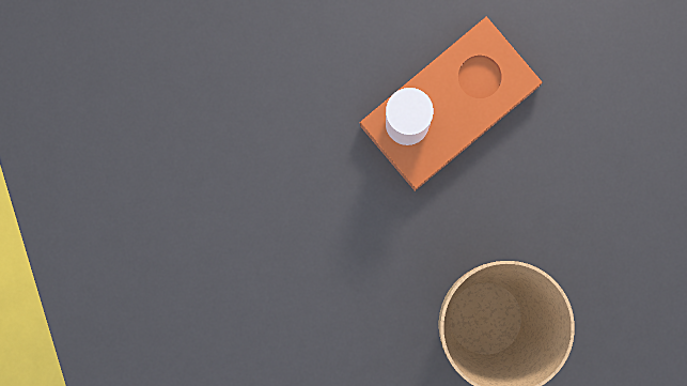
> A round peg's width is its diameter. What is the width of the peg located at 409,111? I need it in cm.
3cm
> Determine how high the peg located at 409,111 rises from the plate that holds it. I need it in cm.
4cm
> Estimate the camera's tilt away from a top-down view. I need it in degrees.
7 degrees
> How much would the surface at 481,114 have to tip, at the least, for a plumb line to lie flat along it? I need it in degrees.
90 degrees
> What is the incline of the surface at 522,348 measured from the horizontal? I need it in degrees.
78 degrees
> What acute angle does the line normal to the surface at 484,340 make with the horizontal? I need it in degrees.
90 degrees
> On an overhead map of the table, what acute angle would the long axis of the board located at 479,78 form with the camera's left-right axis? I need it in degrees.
40 degrees
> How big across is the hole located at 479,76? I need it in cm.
3cm
